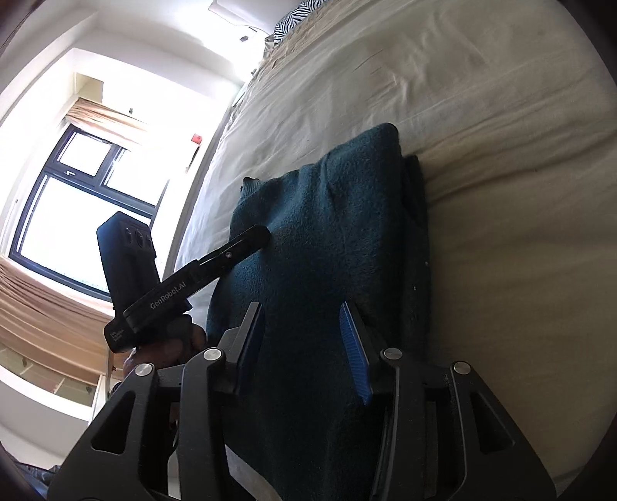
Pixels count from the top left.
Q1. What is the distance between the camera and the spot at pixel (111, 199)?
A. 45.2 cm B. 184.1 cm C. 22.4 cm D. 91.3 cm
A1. B

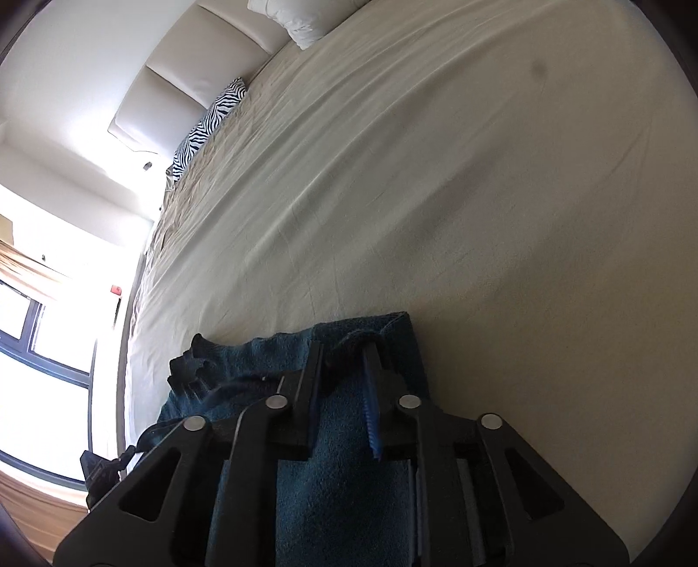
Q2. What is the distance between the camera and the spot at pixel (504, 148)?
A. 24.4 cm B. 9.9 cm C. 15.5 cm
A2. C

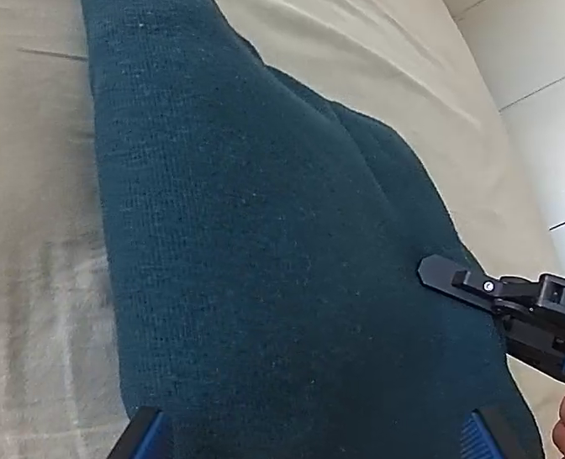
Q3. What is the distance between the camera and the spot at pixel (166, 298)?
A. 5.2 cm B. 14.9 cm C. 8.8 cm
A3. B

